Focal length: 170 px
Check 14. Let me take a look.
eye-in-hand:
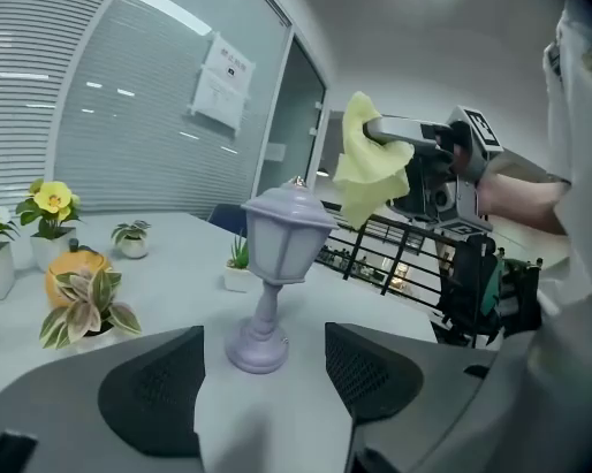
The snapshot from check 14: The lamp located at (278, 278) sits 5.2 inches from the camera.
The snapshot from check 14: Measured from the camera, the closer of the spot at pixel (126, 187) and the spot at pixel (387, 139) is the spot at pixel (387, 139).
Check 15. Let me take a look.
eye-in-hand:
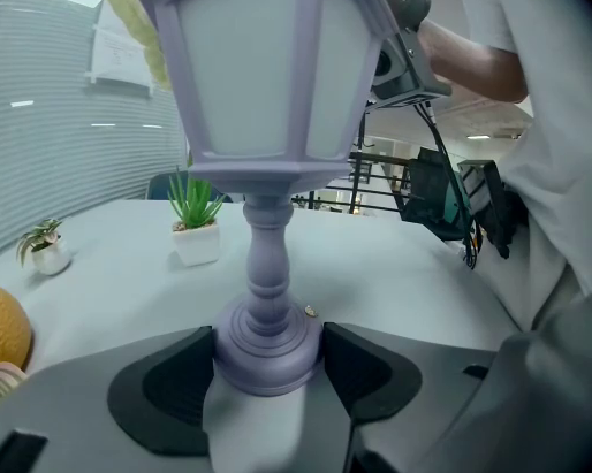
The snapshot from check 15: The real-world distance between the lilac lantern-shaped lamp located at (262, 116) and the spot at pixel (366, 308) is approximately 6.3 inches.
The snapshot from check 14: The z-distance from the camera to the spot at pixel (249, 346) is 6.0 inches.
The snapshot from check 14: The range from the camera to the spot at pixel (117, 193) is 18.0 inches.
